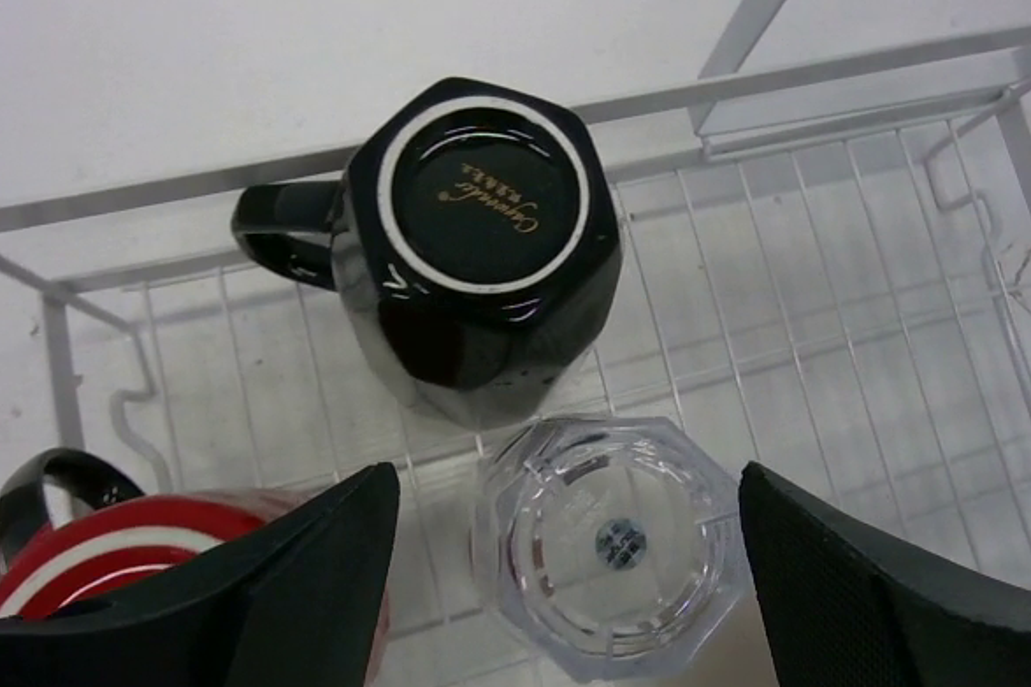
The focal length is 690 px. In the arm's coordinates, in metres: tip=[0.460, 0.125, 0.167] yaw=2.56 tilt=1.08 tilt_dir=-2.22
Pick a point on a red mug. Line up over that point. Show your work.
Red mug: pixel (132, 535)
Going straight down, the gripper lands at: (555, 476)
Offset right in the picture ~ -0.096 m
Offset up in the picture ~ -0.014 m
Picture right, in the arm's axes = (cos(yaw), sin(yaw)) = (cos(2.56), sin(2.56)) = (-0.836, 0.549)
Picture up, in the arm's axes = (-sin(yaw), cos(yaw)) = (-0.549, -0.836)
Move = offset right * picture right + offset up * picture up = -0.096 * (-0.836, 0.549) + (-0.014) * (-0.549, -0.836) = (0.088, -0.041) m
Goal = tip + move = (0.460, 0.125) + (0.088, -0.041) = (0.548, 0.084) m
Distance to move = sqrt(0.088**2 + (-0.041)**2) = 0.097 m
Lined up before the move (within 0.02 m)? 0.097 >= 0.02, so no
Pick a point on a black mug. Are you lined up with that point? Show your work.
Black mug: pixel (473, 257)
Going straight down, the gripper lands at: (555, 476)
Offset right in the picture ~ -0.022 m
Offset up in the picture ~ 0.046 m
Picture right, in the arm's axes = (cos(yaw), sin(yaw)) = (cos(2.56), sin(2.56)) = (-0.836, 0.549)
Picture up, in the arm's axes = (-sin(yaw), cos(yaw)) = (-0.549, -0.836)
Move = offset right * picture right + offset up * picture up = -0.022 * (-0.836, 0.549) + 0.046 * (-0.549, -0.836) = (-0.007, -0.051) m
Goal = tip + move = (0.460, 0.125) + (-0.007, -0.051) = (0.453, 0.074) m
Distance to move = sqrt((-0.007)**2 + (-0.051)**2) = 0.051 m
Lined up (within 0.02 m)? 0.051 >= 0.02, so no
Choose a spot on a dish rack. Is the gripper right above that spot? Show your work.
Dish rack: pixel (856, 310)
Going straight down, the gripper lands at: (555, 476)
Offset right in the picture ~ 0.161 m
Offset up in the picture ~ 0.092 m
Picture right, in the arm's axes = (cos(yaw), sin(yaw)) = (cos(2.56), sin(2.56)) = (-0.836, 0.549)
Picture up, in the arm's axes = (-sin(yaw), cos(yaw)) = (-0.549, -0.836)
Move = offset right * picture right + offset up * picture up = 0.161 * (-0.836, 0.549) + 0.092 * (-0.549, -0.836) = (-0.185, 0.011) m
Goal = tip + move = (0.460, 0.125) + (-0.185, 0.011) = (0.275, 0.136) m
Distance to move = sqrt((-0.185)**2 + 0.011**2) = 0.185 m
Lined up (within 0.02 m)? 0.185 >= 0.02, so no
